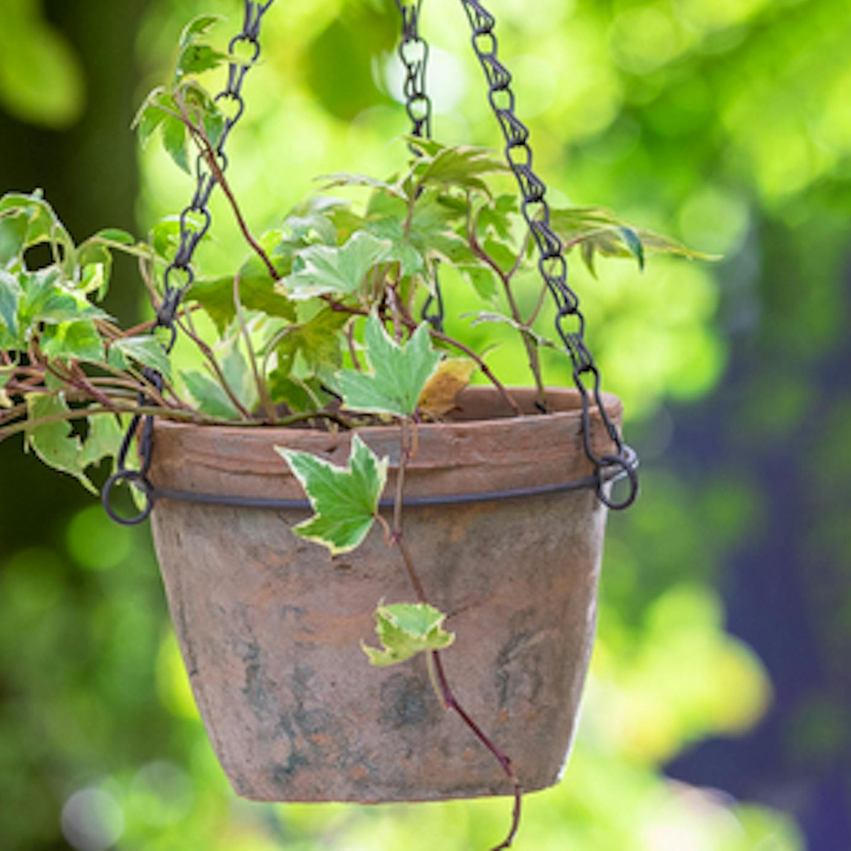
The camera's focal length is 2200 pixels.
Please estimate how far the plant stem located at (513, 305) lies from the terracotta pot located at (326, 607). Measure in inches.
6.5

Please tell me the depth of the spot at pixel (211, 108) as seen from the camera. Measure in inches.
39.2

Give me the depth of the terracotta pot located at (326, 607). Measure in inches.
36.6

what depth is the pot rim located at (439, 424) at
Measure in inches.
35.6

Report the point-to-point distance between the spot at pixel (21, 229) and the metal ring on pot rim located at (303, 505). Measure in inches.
7.3

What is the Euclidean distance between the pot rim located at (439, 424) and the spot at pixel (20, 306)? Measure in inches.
7.2

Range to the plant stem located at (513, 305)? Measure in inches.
39.3

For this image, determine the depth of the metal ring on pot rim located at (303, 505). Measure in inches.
36.0

